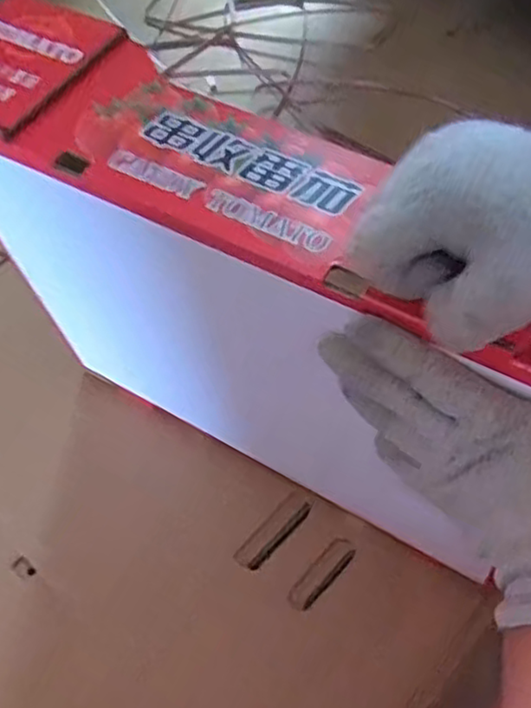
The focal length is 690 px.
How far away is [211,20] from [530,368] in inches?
43.40

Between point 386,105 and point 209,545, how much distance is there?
0.797 m

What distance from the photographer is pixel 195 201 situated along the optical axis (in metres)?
0.331

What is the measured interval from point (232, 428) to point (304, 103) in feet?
2.373

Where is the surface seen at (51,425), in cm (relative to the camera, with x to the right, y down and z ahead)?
(-17.9, 6.1, 61.5)

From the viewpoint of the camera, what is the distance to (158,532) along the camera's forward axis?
0.552 meters

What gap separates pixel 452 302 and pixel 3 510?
465 millimetres

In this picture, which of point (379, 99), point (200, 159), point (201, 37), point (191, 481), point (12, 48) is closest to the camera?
point (200, 159)

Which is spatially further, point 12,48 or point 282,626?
point 282,626

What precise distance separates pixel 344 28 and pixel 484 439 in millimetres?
1064

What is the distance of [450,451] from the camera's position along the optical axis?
0.954 feet

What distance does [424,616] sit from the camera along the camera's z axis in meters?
0.494

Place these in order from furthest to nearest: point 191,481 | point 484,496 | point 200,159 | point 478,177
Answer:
point 191,481
point 200,159
point 484,496
point 478,177

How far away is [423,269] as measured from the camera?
0.255 meters

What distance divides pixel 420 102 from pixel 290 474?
0.761 metres

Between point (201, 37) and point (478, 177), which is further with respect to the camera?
point (201, 37)

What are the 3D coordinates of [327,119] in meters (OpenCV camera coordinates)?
(0.099, -0.366, 1.082)

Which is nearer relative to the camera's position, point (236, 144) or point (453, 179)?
point (453, 179)

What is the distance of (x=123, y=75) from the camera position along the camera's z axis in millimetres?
383

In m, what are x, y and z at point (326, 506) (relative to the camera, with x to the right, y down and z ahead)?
(0.049, 0.119, 0.536)

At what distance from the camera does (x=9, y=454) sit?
61.0cm

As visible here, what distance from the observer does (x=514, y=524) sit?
10.26 inches

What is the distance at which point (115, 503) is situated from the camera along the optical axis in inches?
22.44
